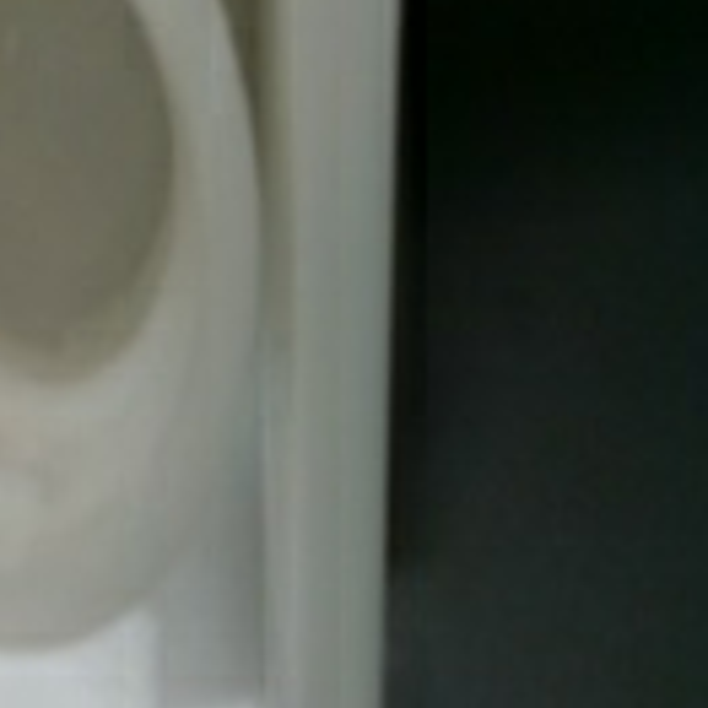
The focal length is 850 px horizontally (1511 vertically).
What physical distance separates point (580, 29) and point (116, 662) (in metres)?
0.06

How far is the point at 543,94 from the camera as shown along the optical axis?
9.4 centimetres

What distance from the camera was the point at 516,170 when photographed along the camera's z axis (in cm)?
9.5

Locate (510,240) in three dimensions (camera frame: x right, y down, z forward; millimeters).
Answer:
(17, -7, 96)

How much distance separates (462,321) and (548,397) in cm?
1.2

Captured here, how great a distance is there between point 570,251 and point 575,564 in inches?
0.86

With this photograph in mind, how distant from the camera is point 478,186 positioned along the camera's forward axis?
9.4 centimetres

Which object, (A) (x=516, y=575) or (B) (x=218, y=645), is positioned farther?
(A) (x=516, y=575)

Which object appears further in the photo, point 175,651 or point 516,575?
point 516,575

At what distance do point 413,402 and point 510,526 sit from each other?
16mm

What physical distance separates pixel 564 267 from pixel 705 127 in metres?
0.02

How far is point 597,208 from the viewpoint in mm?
97

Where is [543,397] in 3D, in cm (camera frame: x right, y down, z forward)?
(2.1, 0.3, 10.0)

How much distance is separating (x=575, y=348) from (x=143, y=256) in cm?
5.1

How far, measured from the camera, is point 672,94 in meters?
0.10

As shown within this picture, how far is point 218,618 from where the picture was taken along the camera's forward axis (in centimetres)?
8.1

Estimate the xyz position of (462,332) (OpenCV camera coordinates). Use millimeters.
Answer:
(12, -1, 97)

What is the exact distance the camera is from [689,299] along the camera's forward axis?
0.333 ft

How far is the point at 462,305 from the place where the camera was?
0.10 m

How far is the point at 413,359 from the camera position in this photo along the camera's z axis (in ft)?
0.31
